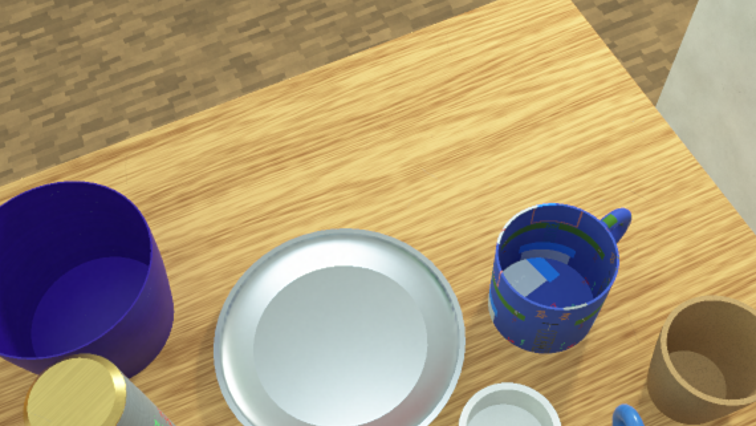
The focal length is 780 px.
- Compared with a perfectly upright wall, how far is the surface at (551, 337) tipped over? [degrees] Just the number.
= 0
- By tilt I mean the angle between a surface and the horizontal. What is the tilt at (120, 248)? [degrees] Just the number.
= 79
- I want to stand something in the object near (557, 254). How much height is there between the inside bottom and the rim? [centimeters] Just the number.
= 7.0
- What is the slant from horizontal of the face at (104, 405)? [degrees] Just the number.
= 1
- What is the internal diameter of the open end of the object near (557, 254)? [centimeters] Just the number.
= 7.3
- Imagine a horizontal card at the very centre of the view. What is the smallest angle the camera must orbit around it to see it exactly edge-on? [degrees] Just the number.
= 58
